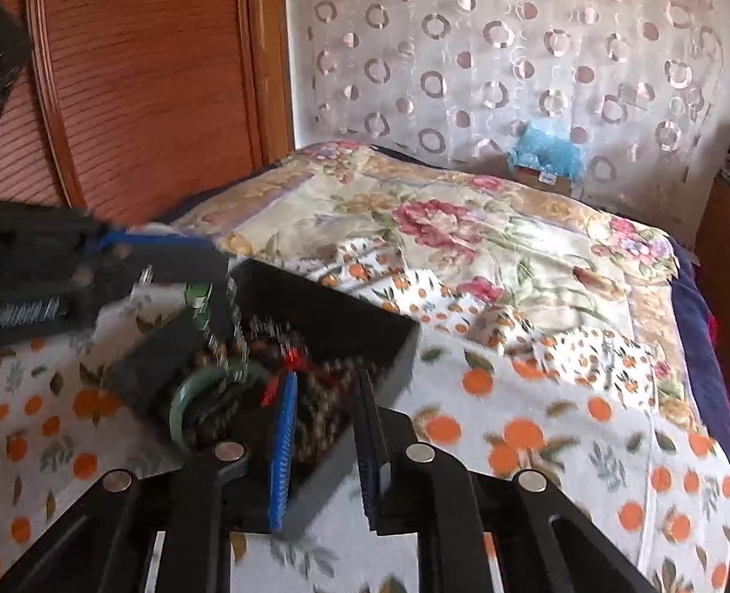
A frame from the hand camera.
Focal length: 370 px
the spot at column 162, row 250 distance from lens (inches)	4.9
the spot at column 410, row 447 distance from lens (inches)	3.2
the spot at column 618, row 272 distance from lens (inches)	33.1
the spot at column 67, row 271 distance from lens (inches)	3.1
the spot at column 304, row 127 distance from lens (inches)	85.2
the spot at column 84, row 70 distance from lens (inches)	21.6
